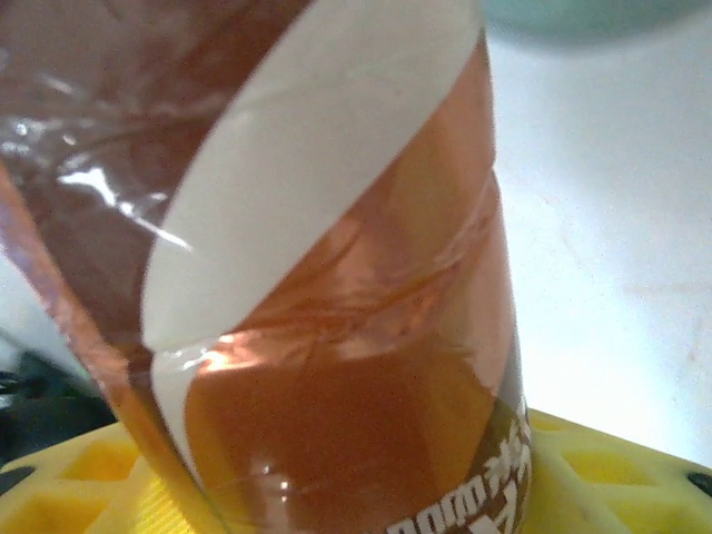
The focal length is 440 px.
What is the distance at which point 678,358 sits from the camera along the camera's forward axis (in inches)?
8.61

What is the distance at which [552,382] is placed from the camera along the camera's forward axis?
24.3 cm

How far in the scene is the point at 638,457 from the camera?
6.8cm

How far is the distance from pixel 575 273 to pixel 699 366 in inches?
2.83

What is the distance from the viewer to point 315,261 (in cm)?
6.0

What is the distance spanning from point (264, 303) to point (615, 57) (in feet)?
0.84

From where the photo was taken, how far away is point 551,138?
24.4 centimetres

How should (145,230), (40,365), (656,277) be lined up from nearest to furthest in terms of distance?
(145,230), (656,277), (40,365)

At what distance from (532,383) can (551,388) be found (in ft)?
0.03

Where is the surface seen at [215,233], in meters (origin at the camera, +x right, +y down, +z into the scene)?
(-0.018, -0.004, 0.058)

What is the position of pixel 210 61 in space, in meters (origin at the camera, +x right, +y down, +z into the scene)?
(-0.019, -0.027, 0.057)

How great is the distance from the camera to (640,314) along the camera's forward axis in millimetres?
225

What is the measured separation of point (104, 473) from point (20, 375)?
18.80 inches

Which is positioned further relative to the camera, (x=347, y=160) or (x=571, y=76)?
(x=571, y=76)

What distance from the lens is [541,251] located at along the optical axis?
0.24 meters

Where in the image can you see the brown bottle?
[334, 334]

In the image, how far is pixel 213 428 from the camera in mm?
57

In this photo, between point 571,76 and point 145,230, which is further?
point 571,76
